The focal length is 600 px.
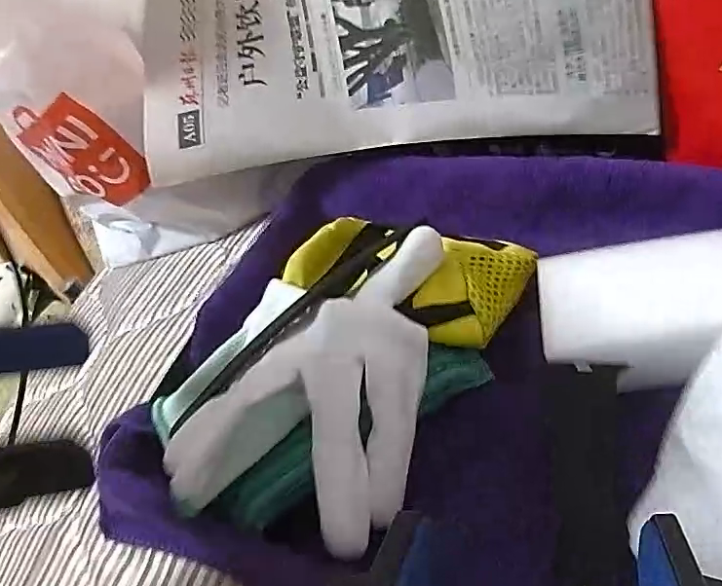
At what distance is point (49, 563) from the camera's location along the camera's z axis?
0.28 metres

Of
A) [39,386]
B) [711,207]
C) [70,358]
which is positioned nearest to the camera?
[70,358]

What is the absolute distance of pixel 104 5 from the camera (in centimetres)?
28.9

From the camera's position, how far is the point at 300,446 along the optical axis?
8.36 inches

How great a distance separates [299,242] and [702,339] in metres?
0.21

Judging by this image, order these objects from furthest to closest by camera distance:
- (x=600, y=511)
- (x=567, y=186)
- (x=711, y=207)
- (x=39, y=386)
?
(x=39, y=386) → (x=567, y=186) → (x=711, y=207) → (x=600, y=511)

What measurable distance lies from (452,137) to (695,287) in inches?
5.83

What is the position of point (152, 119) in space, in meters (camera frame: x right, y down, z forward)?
(-0.119, -0.096, 0.310)

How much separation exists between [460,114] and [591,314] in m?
0.13

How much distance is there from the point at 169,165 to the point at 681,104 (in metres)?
0.26

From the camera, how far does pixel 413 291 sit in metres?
0.23

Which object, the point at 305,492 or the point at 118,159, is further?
the point at 118,159

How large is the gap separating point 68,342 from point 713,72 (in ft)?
0.87

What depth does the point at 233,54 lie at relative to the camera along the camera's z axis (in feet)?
1.01

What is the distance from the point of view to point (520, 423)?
21.0 cm

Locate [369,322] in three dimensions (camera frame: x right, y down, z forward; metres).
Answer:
(0.003, 0.010, 0.211)

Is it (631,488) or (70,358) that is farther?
(70,358)

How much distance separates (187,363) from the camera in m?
0.28

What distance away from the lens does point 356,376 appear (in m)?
0.20

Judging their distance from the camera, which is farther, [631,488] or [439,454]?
[439,454]

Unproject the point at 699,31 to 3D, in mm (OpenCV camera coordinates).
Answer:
(125, -111, 196)

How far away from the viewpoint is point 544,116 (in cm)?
26.0

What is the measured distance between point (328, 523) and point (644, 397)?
0.393 feet
